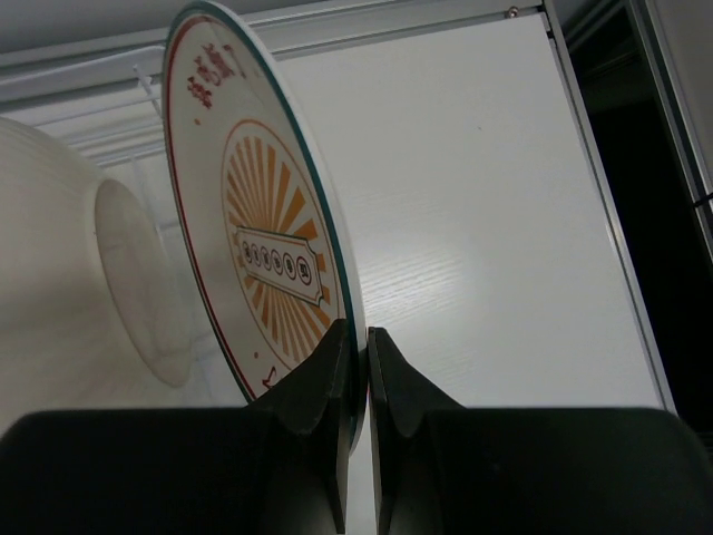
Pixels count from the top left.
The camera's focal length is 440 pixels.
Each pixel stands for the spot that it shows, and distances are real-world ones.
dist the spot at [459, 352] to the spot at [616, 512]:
379 mm
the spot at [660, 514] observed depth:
29 mm
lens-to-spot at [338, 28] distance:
408 mm
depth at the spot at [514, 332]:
410 mm
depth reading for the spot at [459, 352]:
397 mm
